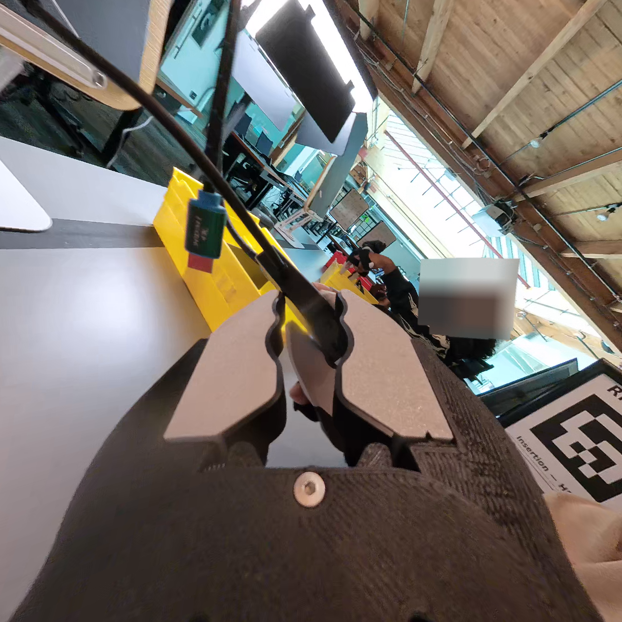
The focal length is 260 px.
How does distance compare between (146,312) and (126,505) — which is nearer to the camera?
(126,505)

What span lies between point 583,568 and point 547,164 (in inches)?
200.58

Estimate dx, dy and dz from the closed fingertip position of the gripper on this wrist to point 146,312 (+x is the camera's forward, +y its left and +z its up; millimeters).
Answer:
(165, 194, -11)

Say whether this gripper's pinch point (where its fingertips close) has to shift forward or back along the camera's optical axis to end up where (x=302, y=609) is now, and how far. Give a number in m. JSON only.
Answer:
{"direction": "back", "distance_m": 0.107}

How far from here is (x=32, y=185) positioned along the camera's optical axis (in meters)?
0.32

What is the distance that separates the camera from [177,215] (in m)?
0.41

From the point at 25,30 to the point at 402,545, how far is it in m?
0.35

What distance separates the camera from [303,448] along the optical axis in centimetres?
34.6

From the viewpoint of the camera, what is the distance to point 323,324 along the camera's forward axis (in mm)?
130

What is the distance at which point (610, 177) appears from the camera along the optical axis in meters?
3.06

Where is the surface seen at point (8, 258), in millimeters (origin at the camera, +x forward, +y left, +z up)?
(236, 273, 48)

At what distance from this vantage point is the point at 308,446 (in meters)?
0.35

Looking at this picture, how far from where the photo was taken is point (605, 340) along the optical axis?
4.55 meters

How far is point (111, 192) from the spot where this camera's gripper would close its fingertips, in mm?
469

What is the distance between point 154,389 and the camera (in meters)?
0.07

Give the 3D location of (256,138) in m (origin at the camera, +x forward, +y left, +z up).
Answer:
(4.852, 1.021, 3.202)

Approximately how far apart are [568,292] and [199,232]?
6.33m

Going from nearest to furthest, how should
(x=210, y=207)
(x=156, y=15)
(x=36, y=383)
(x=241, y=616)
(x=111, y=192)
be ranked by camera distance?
(x=241, y=616)
(x=210, y=207)
(x=36, y=383)
(x=156, y=15)
(x=111, y=192)

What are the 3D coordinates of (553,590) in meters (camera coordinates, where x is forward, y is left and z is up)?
(0.041, -0.038, -0.044)

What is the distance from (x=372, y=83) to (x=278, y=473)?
558 mm

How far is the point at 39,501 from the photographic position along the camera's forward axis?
15.3cm

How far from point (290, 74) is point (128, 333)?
16.23 inches

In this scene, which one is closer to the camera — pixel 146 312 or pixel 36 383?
pixel 36 383

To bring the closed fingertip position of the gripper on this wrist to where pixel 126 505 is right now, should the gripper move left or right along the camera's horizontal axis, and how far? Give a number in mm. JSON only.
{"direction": "left", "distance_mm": 35}

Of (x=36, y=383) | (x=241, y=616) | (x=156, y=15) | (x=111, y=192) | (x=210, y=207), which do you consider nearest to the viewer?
(x=241, y=616)

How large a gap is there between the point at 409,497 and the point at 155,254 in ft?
1.49

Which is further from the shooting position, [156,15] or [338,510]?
[156,15]
